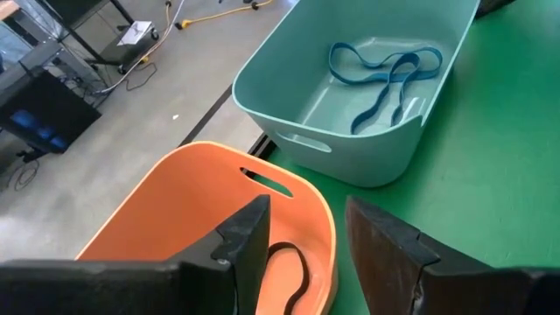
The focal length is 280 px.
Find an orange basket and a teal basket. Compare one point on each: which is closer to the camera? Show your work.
Orange basket: at (166, 215), depth ≈ 28.3 cm
Teal basket: at (302, 105), depth ≈ 39.1 cm
Depths: 28.3 < 39.1
Closer: orange basket
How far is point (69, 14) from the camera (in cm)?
248.0
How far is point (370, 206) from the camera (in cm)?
9.1
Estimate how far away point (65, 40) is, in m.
2.48
